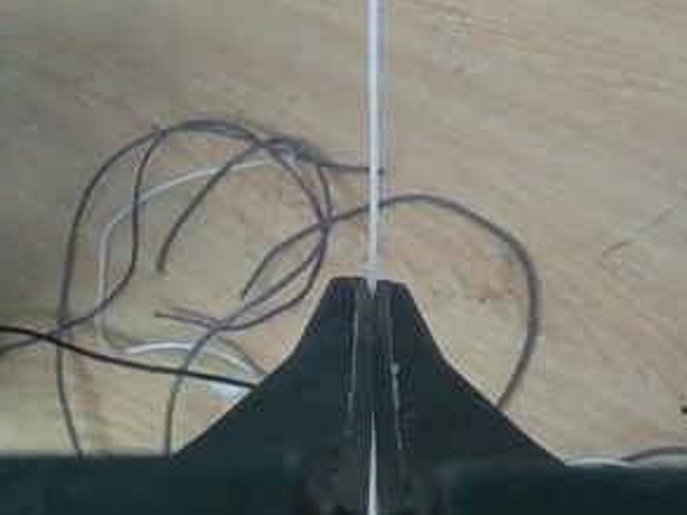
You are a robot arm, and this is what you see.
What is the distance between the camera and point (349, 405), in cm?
About 9.3 cm.
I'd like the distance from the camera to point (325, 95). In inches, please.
Estimated at 17.8 in.
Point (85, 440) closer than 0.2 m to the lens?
no
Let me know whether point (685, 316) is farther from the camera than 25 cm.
yes
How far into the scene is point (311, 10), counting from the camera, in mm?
Point (311, 10) sits about 478 mm away.
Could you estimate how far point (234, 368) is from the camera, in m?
Somewhere near 0.400 m.
